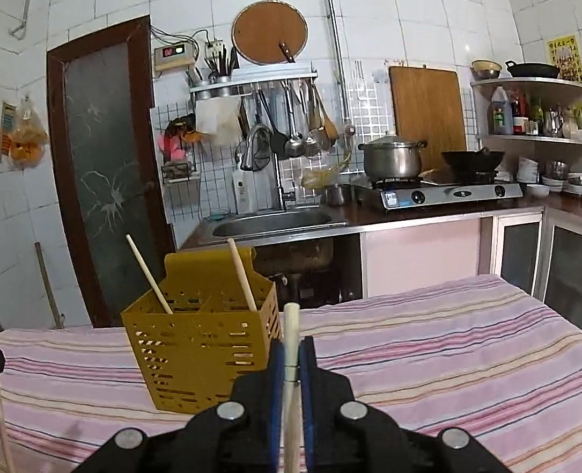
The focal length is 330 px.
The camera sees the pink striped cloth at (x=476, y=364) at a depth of 0.33 metres.
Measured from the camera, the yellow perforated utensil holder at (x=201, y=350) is 0.30 metres away.
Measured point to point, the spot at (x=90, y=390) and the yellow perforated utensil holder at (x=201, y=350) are 0.22 metres apart.
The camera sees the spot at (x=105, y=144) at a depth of 1.50 metres.
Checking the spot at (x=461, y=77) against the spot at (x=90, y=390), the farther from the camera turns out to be the spot at (x=461, y=77).
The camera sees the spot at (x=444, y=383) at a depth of 0.32 metres.
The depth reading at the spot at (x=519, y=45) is 1.56 metres.
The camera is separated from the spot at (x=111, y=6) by 1.30 metres.
